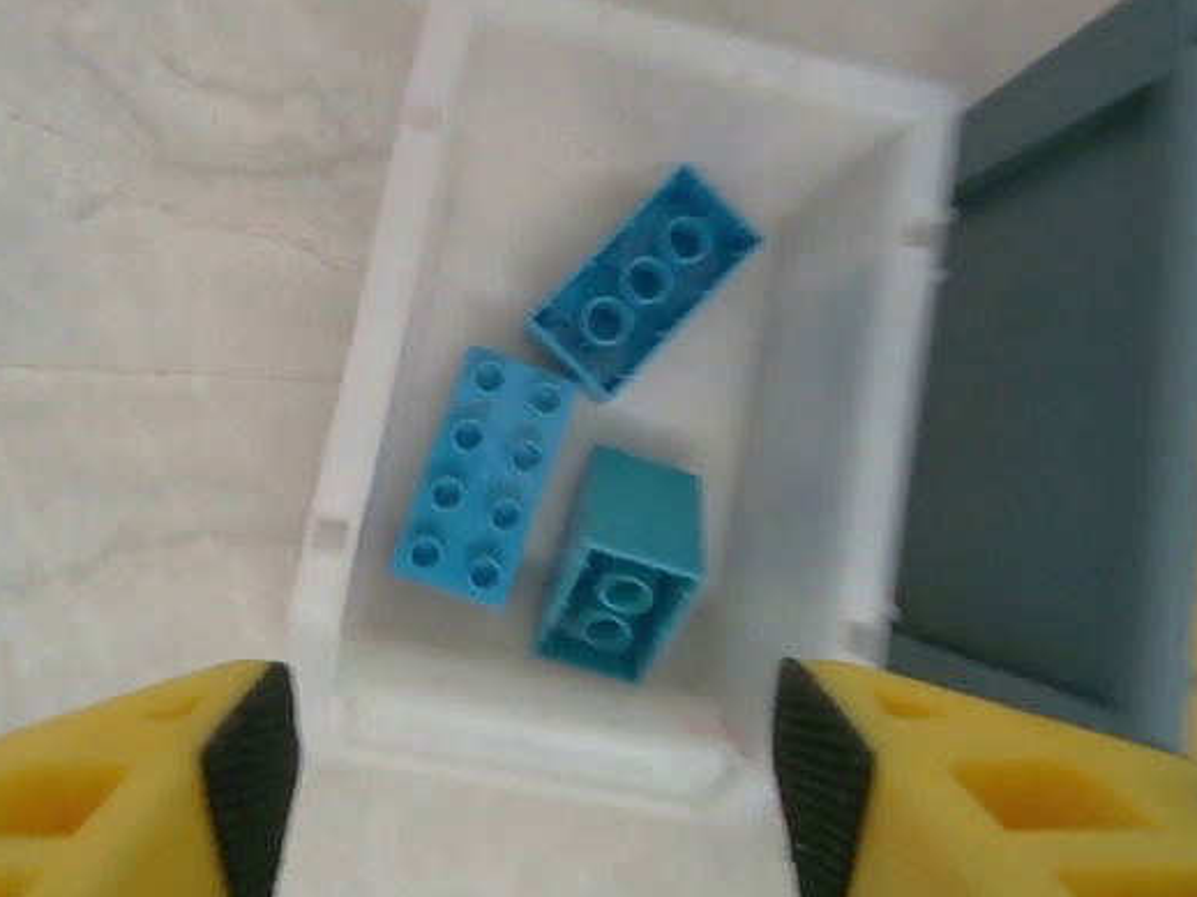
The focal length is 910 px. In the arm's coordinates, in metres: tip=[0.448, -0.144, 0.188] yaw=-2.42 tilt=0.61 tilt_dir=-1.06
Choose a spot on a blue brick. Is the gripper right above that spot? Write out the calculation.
Blue brick: pixel (683, 243)
Going straight down, the gripper lands at: (452, 584)
Gap right in the image ~ 0.064 m
Gap up in the image ~ 0.091 m
Image right, in the arm's axes = (cos(yaw), sin(yaw)) = (cos(-2.42), sin(-2.42)) = (-0.751, -0.661)
Image up, in the arm's axes = (-sin(yaw), cos(yaw)) = (0.661, -0.751)
Move = gap right * image right + gap up * image up = 0.064 * (-0.751, -0.661) + 0.091 * (0.661, -0.751) = (0.012, -0.111) m
Goal = tip + move = (0.448, -0.144) + (0.012, -0.111) = (0.460, -0.255) m
Length of the move = sqrt(0.012**2 + (-0.111)**2) = 0.112 m
Lined up (within 0.02 m)? 0.112 >= 0.02, so no
